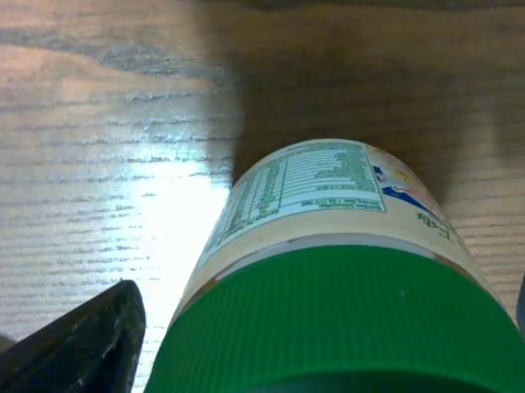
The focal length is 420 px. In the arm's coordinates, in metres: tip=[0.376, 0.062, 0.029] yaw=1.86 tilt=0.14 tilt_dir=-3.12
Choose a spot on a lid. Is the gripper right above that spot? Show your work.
Lid: pixel (349, 317)
Going straight down, the gripper lands at: (318, 235)
Offset right in the picture ≈ 0.004 m
Offset up in the picture ≈ 0.023 m (measured in the arm's xy plane; from this camera angle, the point appears below the landing spot)
Picture right, in the arm's axes = (cos(yaw), sin(yaw)) = (cos(1.86), sin(1.86)) = (-0.285, 0.958)
Picture up, in the arm's axes = (-sin(yaw), cos(yaw)) = (-0.958, -0.285)
Move = offset right · picture right + offset up · picture up = 0.004 · (-0.285, 0.958) + 0.023 · (-0.958, -0.285) = (-0.023, -0.003) m
New position = tip + move = (0.376, 0.062) + (-0.023, -0.003) = (0.353, 0.059) m
Distance to move = √((-0.023)² + (-0.003)²) = 0.023 m
Lined up (within 0.02 m)? 0.023 ≥ 0.02, so no
